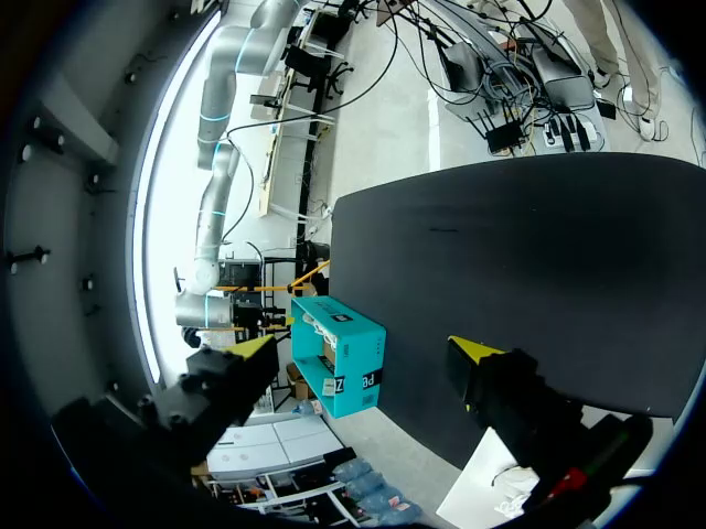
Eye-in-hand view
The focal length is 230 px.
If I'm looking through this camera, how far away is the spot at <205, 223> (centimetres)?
About 60.6 cm.
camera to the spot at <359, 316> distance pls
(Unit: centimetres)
The camera is 71.5 cm from the spot at <359, 316>.
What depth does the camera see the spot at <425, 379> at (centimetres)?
Depth: 49.3 cm.
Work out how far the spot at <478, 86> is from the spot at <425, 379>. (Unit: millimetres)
Somewhere around 1178 mm.
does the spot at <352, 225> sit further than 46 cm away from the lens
Yes.
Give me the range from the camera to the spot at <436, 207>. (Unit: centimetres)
The spot at <436, 207> sits about 49.1 cm away.
